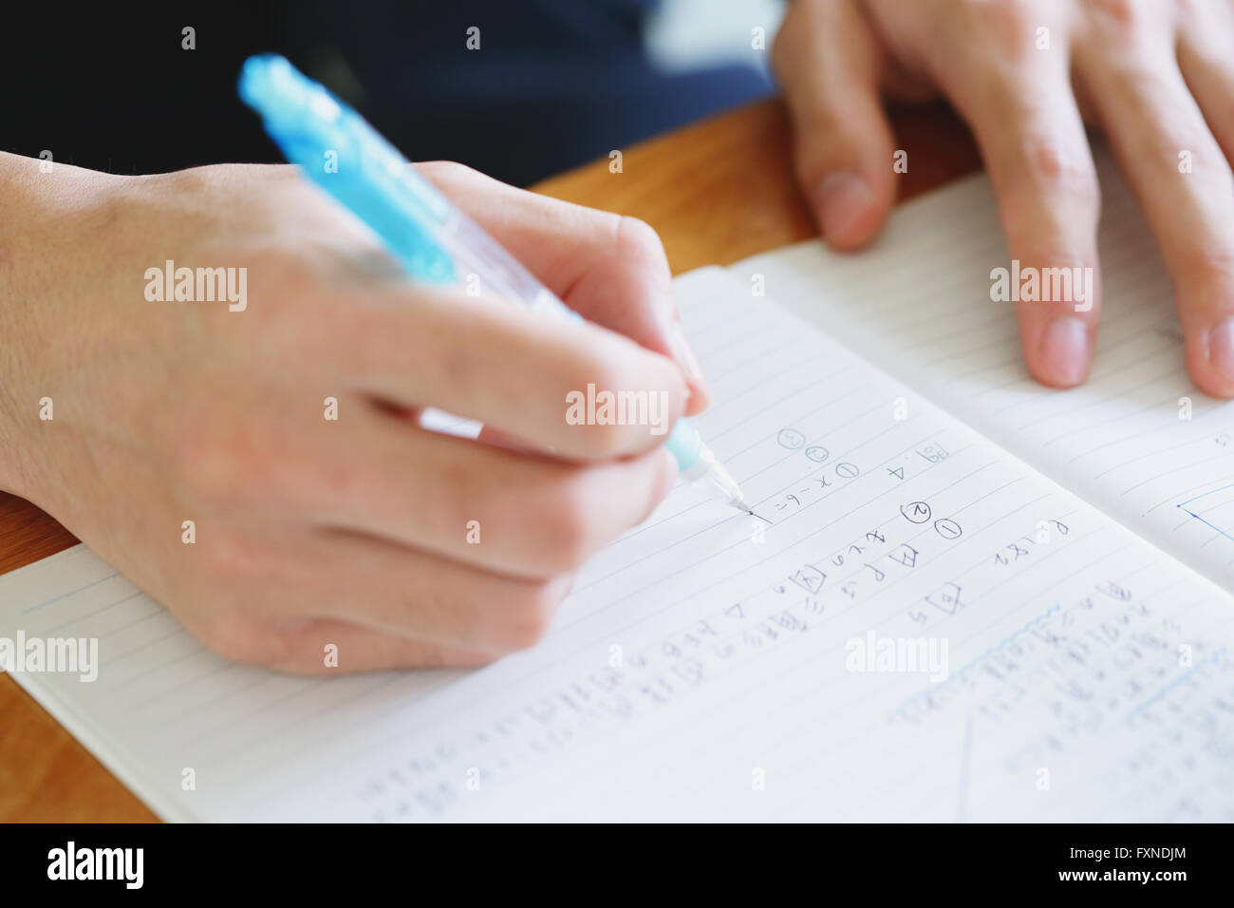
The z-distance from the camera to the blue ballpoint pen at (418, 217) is 12.5 inches.
